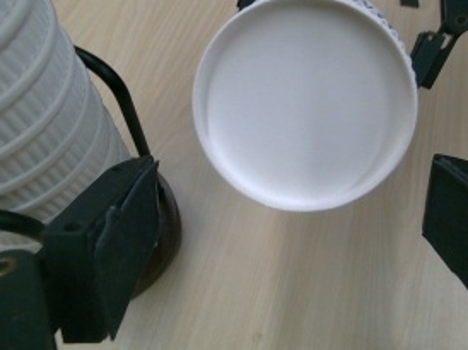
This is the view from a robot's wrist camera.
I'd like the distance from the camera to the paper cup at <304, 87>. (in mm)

About 100 mm.

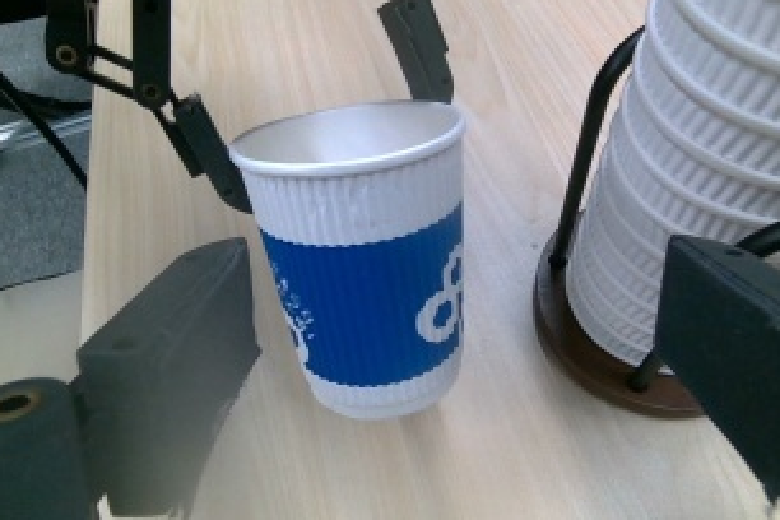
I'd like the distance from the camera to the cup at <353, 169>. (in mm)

About 138 mm.

